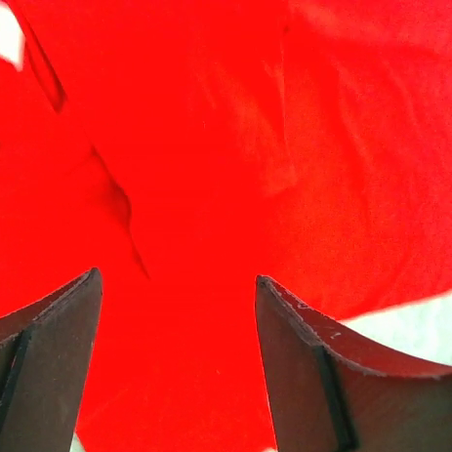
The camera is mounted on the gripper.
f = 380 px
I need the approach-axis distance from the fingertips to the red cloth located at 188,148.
159 millimeters
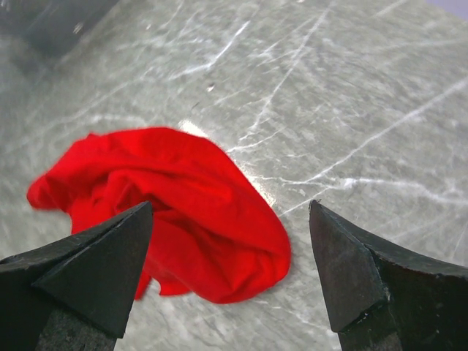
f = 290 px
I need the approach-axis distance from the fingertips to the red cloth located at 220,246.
56 millimeters
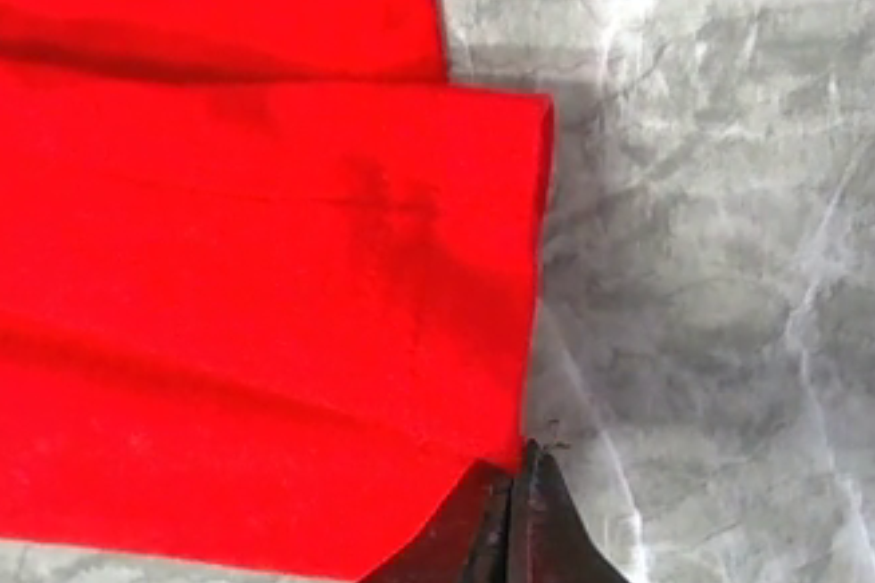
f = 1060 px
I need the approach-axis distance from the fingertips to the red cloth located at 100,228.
34 millimeters
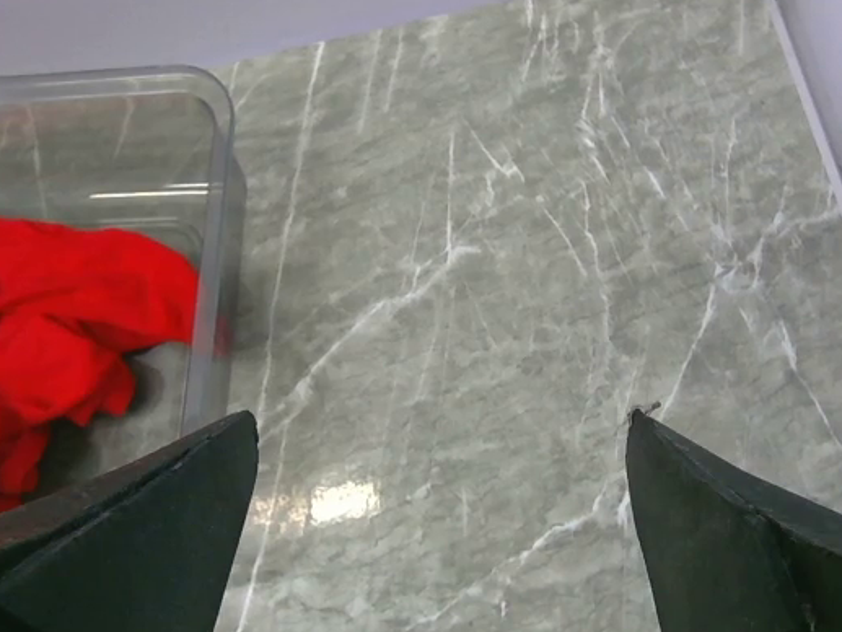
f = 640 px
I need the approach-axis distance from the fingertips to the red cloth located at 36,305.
206 millimeters
